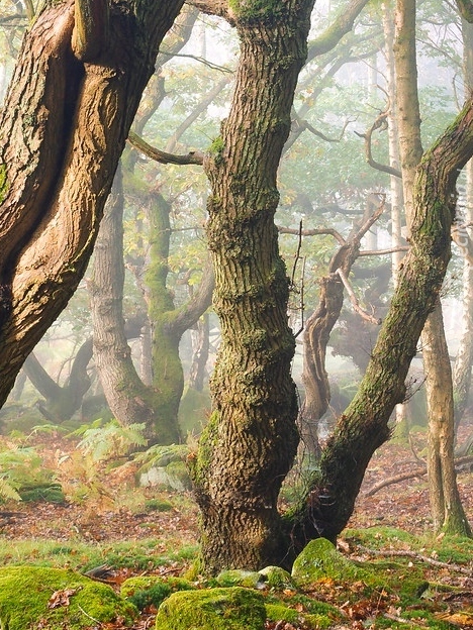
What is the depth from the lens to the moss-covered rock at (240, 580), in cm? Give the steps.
Opposite edges: (216, 577), (259, 579)
Physical span parallel to the image plane ≈ 36.2 cm
Span in pixels = √((259 − 216)² + (579 − 577)²) = 43 px
Focal length ≈ 780 px
Depth = focal length × physical span / span in pixels = 780 × 36.2 / 43 = 656.7 cm
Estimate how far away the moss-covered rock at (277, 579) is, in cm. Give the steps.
Opposite edges: (258, 577), (291, 577)
Physical span parallel to the image plane ≈ 26.8 cm
Span in pixels = 291 − 258 = 33 px
Depth = focal length × physical span / span in pixels = 780 × 26.8 / 33 = 633.5 cm
